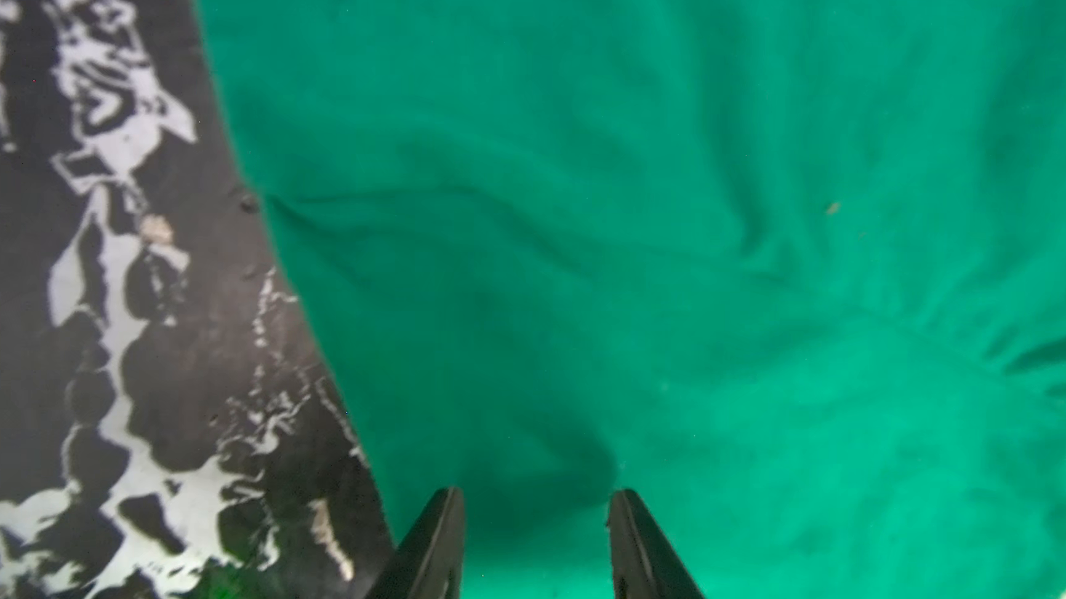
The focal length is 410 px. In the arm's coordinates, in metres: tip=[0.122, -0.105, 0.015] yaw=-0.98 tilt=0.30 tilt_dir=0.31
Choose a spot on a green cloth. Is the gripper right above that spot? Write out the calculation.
Green cloth: pixel (702, 192)
Where the gripper would land: (538, 492)
Offset right in the image ≈ 0.036 m
Offset up in the image ≈ 0.068 m
Image right, in the arm's axes = (cos(yaw), sin(yaw)) = (cos(-0.98), sin(-0.98)) = (0.557, -0.830)
Image up, in the arm's axes = (-sin(yaw), cos(yaw)) = (0.830, 0.557)
Move = offset right × image right + offset up × image up = 0.036 × (0.557, -0.830) + 0.068 × (0.830, 0.557) = (0.076, 0.008) m
Goal = tip + move = (0.122, -0.105) + (0.076, 0.008) = (0.198, -0.097) m
Distance to move = √(0.076² + 0.008²) = 0.076 m
Lined up (within 0.02 m)? 0.076 ≥ 0.02, so no
